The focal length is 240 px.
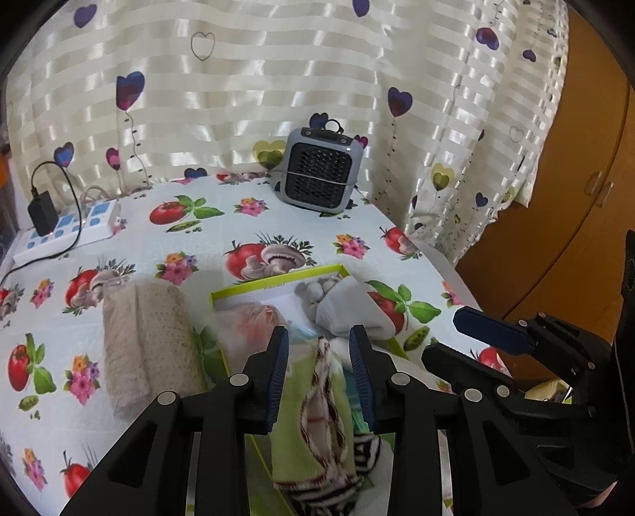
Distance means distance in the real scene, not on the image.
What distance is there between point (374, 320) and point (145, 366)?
18.5cm

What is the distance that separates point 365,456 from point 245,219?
1.130 ft

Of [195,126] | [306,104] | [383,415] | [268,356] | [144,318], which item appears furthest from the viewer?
[306,104]

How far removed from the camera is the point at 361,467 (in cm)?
12.8

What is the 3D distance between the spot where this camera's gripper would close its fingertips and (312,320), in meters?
0.125

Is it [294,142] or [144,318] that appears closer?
[144,318]

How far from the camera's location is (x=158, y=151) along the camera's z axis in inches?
13.23

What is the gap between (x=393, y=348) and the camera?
0.732 feet

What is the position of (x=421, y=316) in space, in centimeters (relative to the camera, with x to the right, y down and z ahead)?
(13.5, 6.0, 29.3)

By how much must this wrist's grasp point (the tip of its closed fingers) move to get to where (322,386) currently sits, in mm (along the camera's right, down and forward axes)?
(4, 43, 19)

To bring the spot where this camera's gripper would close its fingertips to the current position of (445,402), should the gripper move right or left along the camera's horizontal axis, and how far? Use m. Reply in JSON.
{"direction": "right", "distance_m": 0.044}

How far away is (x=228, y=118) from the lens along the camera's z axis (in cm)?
35.0

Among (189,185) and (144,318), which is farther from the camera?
(189,185)

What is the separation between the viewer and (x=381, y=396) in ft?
0.237

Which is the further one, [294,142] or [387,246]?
[387,246]

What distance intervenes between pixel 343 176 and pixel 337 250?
4.54 inches

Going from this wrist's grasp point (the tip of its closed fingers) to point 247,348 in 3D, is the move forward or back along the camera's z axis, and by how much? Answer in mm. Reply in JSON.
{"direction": "forward", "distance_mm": 56}

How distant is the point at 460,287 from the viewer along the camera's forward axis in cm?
74.3

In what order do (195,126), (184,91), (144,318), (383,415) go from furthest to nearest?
(195,126), (184,91), (144,318), (383,415)

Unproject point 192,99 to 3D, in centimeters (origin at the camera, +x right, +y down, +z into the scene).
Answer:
(-20.2, -27.7, 28.7)

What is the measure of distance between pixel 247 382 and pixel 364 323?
0.470 feet

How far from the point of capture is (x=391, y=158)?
1.627 feet

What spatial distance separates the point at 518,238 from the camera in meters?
0.669

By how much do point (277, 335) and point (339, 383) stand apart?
0.080 metres

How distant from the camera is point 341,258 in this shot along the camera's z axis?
0.341m

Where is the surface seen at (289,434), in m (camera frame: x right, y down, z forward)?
(-0.018, 0.105, 0.129)

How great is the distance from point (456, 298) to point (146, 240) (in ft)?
1.509
